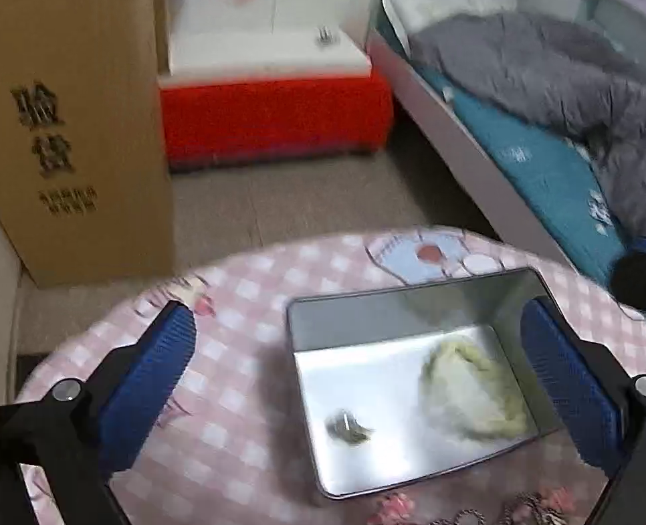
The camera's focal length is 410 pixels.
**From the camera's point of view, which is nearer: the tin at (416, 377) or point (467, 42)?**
the tin at (416, 377)

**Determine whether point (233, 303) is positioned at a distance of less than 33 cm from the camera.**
yes

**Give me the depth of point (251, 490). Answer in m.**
roughly 0.194 m

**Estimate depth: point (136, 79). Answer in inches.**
roughly 26.2 in

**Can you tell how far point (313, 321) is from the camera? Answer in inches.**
roughly 8.3 in

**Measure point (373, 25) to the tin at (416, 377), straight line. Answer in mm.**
roughly 1478 mm

